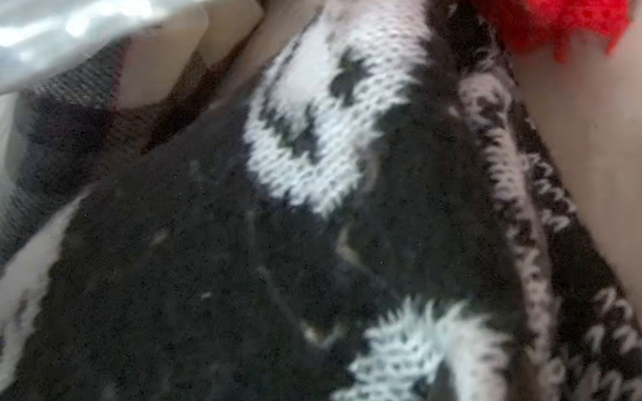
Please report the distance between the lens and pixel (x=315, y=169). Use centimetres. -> 12.1cm
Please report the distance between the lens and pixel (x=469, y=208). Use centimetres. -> 9.5cm
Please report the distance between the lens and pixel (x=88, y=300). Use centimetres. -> 16.9cm
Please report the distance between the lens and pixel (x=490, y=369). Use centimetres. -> 8.1cm
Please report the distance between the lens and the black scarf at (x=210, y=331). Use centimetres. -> 13.4cm
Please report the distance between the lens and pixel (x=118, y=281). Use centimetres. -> 16.3cm
